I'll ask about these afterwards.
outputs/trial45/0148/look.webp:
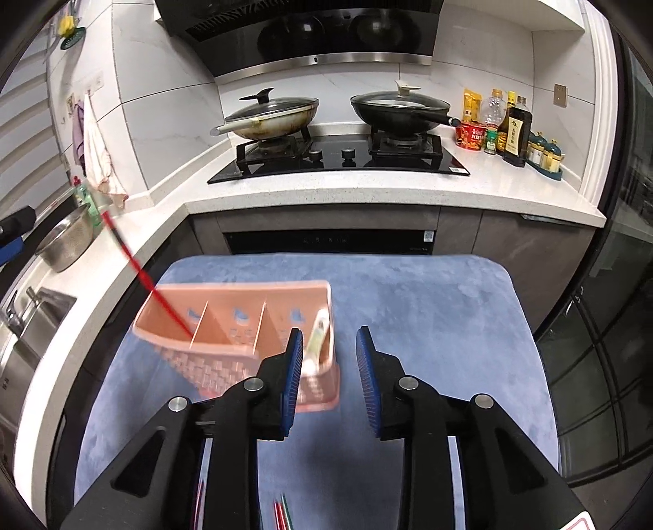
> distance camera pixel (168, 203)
Maybe 62.5 cm.
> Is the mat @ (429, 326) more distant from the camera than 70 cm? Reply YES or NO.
NO
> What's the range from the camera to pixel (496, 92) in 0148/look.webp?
64.5 cm from the camera.
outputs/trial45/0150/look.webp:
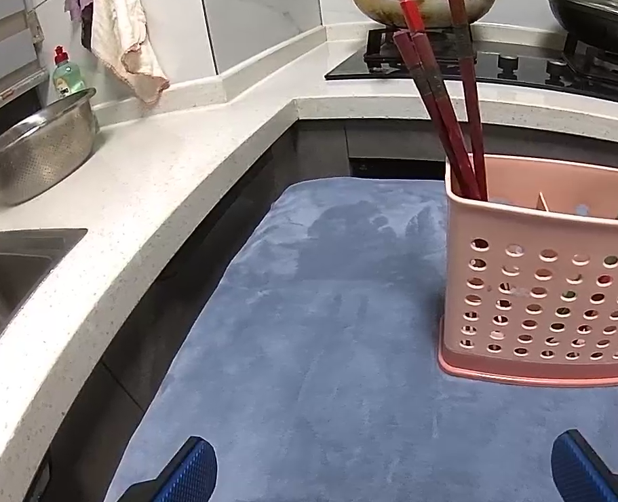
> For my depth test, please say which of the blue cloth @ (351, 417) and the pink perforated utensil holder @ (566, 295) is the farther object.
The blue cloth sits farther back.
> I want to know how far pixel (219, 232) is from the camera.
Somewhere near 51.9 cm.
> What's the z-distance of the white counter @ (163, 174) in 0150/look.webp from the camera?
Maybe 52.0 cm.
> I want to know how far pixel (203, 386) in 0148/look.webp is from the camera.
It's about 24.6 cm away.
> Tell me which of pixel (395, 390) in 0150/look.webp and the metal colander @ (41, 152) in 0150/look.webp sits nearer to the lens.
Pixel (395, 390) in 0150/look.webp, it seems.
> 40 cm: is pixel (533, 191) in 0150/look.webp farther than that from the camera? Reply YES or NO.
NO
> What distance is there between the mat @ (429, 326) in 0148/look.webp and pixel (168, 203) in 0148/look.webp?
Roughly 74.2 cm.
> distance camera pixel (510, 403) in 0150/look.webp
25.2 cm.
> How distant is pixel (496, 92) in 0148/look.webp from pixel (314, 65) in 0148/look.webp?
75.3 cm or so.
